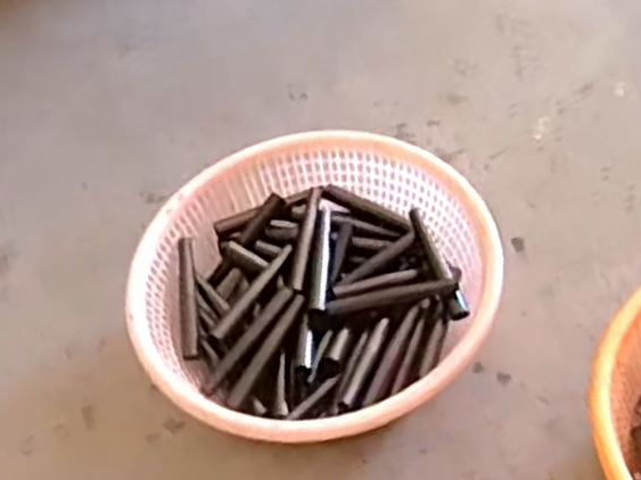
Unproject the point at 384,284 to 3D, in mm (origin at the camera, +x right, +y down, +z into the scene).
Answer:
(75, 53, 1039)

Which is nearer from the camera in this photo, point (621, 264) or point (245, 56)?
point (621, 264)

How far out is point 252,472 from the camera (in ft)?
3.132

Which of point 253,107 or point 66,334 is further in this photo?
point 253,107

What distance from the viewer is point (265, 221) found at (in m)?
1.095

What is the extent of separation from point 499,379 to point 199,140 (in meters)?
0.582

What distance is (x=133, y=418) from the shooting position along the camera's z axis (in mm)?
1024

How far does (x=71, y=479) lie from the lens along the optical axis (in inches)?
38.90

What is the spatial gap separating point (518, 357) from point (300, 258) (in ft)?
0.908

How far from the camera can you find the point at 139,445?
1.000m

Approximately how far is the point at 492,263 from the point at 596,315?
0.164 m

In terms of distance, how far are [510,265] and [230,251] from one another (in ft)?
1.132

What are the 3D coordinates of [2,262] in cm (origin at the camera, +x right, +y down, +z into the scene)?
(-42.6, 3.0, 120.6)

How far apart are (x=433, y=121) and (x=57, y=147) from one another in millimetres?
558

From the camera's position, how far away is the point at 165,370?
92.1cm

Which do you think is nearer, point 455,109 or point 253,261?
point 253,261

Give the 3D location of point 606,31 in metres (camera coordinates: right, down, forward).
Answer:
(0.444, -0.325, 1.362)

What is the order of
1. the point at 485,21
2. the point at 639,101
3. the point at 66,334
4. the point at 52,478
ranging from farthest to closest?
the point at 485,21
the point at 639,101
the point at 66,334
the point at 52,478

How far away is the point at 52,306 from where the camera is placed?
114.5 centimetres

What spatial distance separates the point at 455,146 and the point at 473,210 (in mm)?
248

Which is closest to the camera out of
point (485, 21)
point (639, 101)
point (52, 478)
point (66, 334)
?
point (52, 478)

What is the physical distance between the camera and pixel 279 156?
1116 millimetres

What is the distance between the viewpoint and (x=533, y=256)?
1.107 meters
